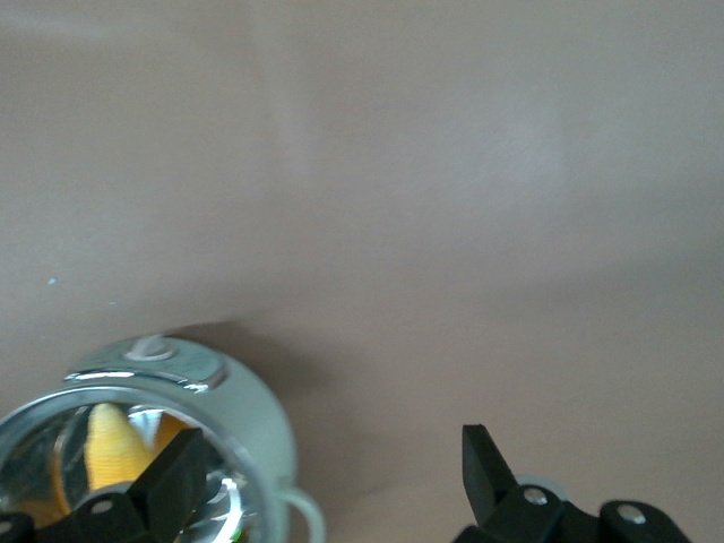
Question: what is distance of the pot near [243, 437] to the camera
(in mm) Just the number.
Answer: 331

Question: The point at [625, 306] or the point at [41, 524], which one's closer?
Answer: point at [41, 524]

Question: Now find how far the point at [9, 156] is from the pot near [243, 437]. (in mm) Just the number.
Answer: 356

